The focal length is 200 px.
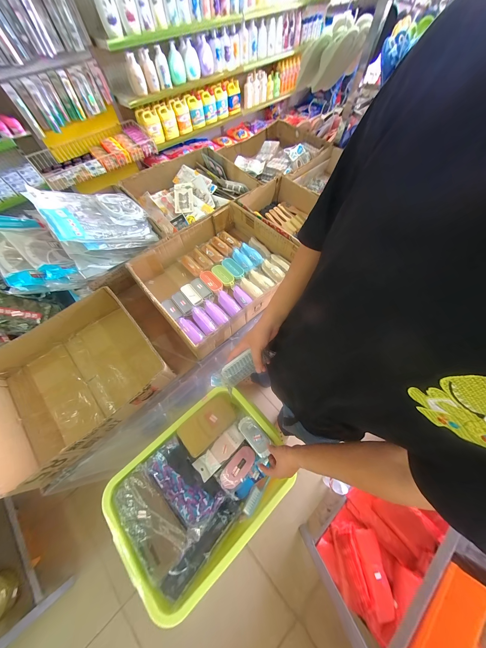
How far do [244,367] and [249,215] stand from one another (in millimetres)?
715

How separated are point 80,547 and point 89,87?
10.360 feet

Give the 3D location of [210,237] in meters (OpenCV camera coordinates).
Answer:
(-0.156, -0.421, 0.991)

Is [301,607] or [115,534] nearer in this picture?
[115,534]

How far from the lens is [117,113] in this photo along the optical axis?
1603 millimetres

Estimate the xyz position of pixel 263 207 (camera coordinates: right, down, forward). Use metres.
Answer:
(0.109, -0.609, 1.067)

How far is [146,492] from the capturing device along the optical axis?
1.927ft

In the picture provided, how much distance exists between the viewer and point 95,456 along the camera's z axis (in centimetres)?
63.9

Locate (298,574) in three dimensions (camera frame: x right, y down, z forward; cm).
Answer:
(32.4, 147.1, 120.1)

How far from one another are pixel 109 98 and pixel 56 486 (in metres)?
2.487

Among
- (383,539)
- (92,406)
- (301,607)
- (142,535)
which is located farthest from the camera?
(301,607)

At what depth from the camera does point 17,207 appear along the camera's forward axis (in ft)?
5.111

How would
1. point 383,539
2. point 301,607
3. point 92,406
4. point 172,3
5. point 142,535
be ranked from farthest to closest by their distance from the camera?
point 172,3, point 301,607, point 383,539, point 92,406, point 142,535

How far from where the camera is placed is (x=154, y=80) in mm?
1604

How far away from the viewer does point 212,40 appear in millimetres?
1612

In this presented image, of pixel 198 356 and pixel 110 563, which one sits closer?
pixel 198 356

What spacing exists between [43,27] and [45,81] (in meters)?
0.293

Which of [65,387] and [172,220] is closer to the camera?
[65,387]

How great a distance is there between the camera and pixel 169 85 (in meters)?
1.631

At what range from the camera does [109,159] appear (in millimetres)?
1563

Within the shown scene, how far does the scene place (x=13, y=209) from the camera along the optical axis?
5.125 feet

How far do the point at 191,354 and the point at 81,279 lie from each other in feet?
1.635

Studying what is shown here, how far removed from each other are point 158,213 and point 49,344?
746 millimetres
